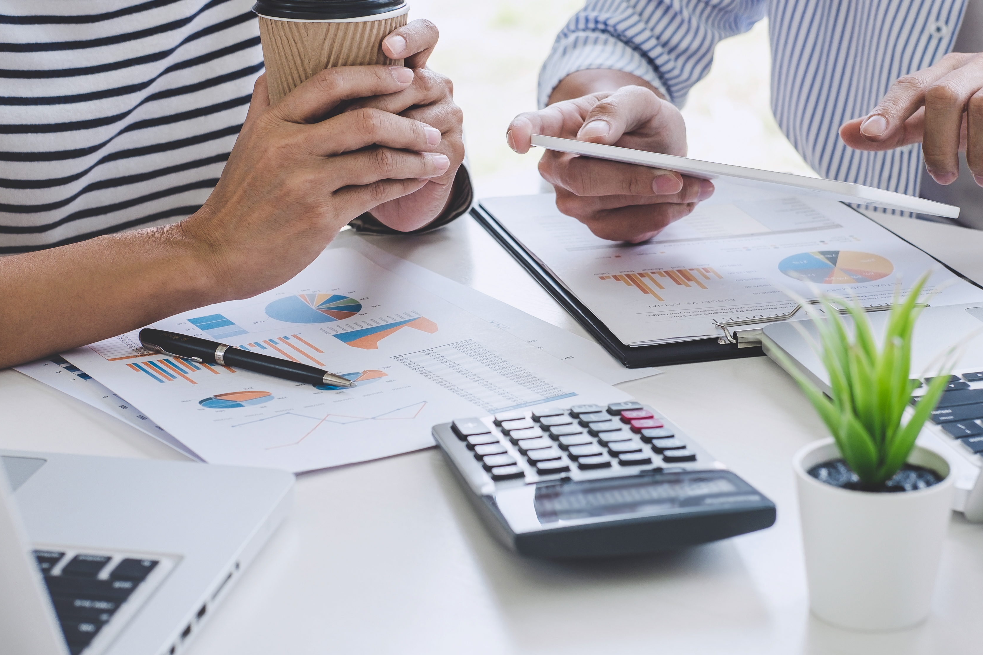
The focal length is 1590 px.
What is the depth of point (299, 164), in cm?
84.8
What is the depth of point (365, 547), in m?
0.668
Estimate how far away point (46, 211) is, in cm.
104.0
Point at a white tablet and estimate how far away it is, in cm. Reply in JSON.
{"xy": [749, 175], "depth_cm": 82.0}
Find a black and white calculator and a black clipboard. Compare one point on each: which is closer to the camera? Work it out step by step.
Black and white calculator: at (596, 481), depth ≈ 66.6 cm
Black clipboard: at (659, 349), depth ≈ 82.6 cm
Compare the depths: 66.6 < 82.6
Closer: black and white calculator
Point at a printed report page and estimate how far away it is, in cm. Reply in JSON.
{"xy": [726, 264], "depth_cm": 94.9}
